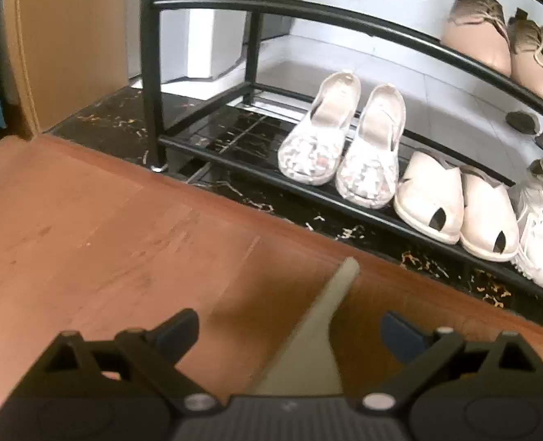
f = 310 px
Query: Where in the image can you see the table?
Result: I can't see the table here.
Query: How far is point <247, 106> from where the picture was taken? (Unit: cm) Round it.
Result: 64 centimeters
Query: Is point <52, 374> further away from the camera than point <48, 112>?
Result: No
